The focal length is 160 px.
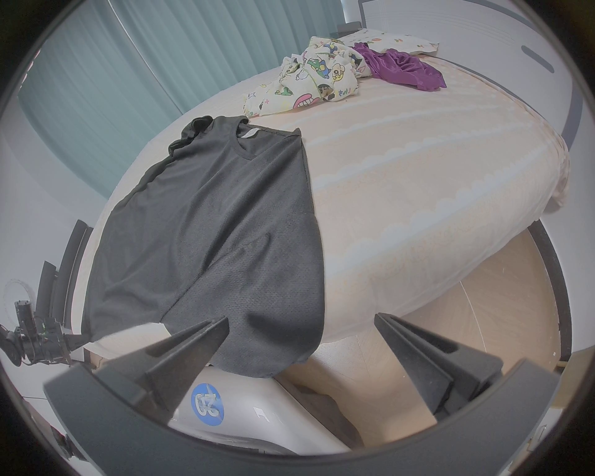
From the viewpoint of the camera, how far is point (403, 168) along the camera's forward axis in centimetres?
13.0

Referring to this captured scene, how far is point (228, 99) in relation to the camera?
0.51 meters

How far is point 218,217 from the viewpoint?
0.518ft

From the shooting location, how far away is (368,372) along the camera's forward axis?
13.45 inches

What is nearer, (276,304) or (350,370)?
(276,304)

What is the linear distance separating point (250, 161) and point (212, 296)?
0.16 metres

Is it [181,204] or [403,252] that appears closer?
[403,252]

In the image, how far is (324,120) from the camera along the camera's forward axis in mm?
203

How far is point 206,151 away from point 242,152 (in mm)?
105

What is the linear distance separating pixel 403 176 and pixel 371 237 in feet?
0.24

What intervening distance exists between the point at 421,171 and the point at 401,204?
5.0cm

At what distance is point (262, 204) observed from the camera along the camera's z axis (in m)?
0.15

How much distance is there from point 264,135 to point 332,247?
202 mm

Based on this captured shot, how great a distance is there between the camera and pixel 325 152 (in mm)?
165

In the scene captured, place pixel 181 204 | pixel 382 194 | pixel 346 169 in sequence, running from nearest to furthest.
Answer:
1. pixel 382 194
2. pixel 346 169
3. pixel 181 204

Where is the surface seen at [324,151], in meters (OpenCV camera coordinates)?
(0.031, -0.099, 0.167)

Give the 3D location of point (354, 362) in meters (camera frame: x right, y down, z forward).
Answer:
(0.161, 0.347, 0.368)

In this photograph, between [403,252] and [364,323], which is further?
[364,323]

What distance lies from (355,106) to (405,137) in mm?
115

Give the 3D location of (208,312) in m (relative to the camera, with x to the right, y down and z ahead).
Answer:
(-0.073, 0.061, 0.116)

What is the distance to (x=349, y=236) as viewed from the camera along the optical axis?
0.12 meters

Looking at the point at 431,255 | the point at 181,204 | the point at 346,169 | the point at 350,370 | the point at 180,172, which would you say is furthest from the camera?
the point at 350,370

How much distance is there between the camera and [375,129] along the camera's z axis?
0.17 meters
